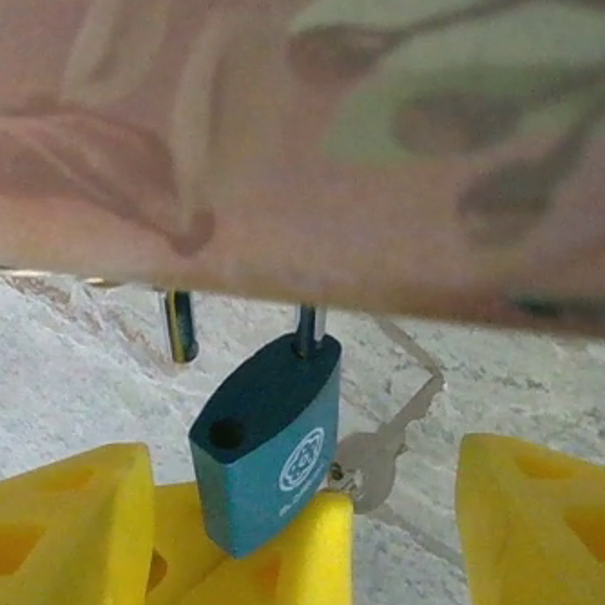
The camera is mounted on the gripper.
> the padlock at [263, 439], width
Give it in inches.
Maybe 1.0 inches.
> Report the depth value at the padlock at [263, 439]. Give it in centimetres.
The depth is 8.8 centimetres.
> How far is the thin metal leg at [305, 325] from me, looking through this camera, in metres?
I'd estimate 0.097 metres.
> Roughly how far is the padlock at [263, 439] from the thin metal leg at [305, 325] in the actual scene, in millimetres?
They're about 17 millimetres apart.
